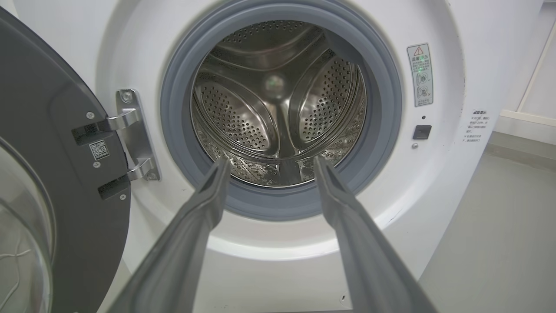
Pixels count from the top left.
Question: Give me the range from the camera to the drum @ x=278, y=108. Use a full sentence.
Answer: From the viewpoint of this photo, the drum @ x=278, y=108 is 70.1 cm away.

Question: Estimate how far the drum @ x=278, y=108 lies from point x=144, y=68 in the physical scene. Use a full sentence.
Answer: The 3D distance between point x=144, y=68 and the drum @ x=278, y=108 comes to 46.5 cm.

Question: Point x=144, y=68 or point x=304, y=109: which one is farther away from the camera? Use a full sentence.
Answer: Measured from the camera, the farther of point x=144, y=68 and point x=304, y=109 is point x=304, y=109.

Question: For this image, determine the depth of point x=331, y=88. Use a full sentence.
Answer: Point x=331, y=88 is at a depth of 68.5 cm.

